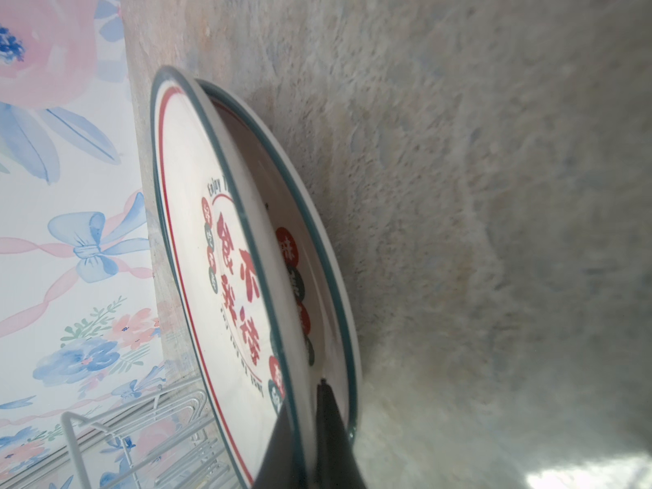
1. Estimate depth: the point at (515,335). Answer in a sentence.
Relative to the camera, the point at (515,335) sits at a depth of 7.3 cm.
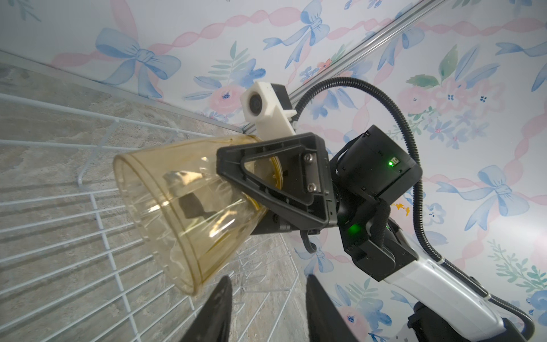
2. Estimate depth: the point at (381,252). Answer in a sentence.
Relative to the camera, the point at (381,252) sits at a depth of 21.1 cm.
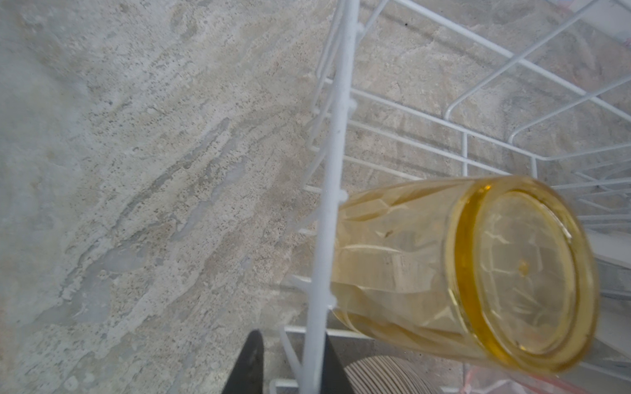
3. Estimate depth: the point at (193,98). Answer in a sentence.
Relative to the camera, the point at (193,98) sits at a depth of 17.6 cm.
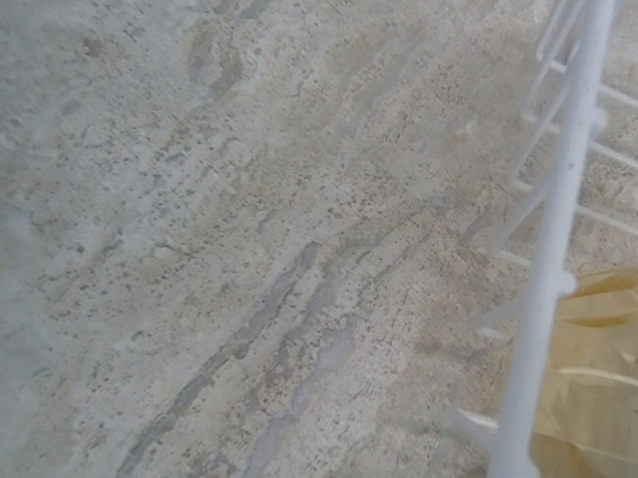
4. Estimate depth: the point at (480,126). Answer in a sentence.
Relative to the camera, the point at (480,126) sits at a depth of 19.5 cm.
